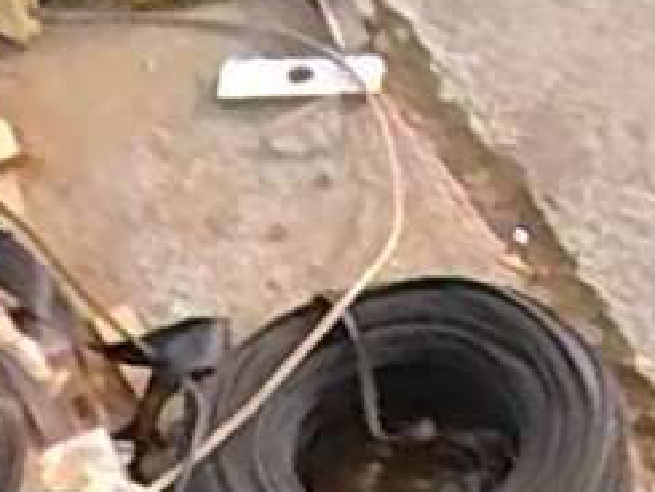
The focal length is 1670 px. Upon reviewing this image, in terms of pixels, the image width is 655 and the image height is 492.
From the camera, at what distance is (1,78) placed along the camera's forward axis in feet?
6.79

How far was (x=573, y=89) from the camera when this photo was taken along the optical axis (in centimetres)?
198.6

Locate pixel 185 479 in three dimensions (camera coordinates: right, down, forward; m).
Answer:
(-0.124, 0.208, 1.517)

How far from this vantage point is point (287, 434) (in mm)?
1569

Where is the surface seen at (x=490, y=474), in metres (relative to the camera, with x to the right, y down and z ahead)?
(0.154, 0.217, 1.580)

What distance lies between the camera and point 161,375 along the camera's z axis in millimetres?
1740

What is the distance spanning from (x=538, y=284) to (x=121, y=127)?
0.55 metres

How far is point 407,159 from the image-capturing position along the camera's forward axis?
1921 millimetres

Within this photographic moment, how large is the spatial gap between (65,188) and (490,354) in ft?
1.97

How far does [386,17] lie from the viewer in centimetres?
205.6

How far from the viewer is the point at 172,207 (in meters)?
1.96

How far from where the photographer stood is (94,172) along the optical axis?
2.01 meters

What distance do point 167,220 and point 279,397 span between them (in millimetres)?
412

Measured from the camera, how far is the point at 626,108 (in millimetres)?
1929

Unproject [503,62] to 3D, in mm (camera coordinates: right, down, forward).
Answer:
(213, -222, 2013)

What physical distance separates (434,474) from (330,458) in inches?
3.91
